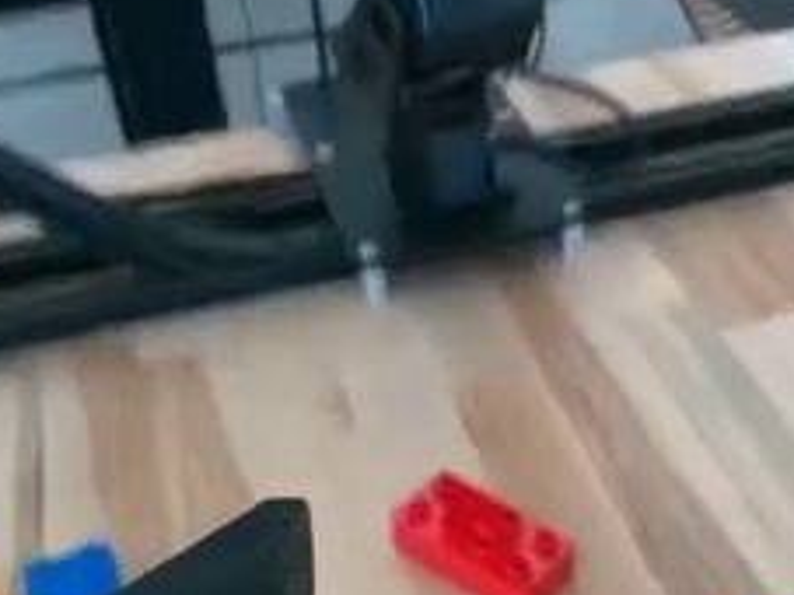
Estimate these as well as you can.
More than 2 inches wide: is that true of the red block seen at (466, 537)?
nope
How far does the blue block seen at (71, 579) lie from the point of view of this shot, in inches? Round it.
I'd estimate 16 inches.
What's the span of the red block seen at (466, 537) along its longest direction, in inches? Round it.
About 3 inches, I think.
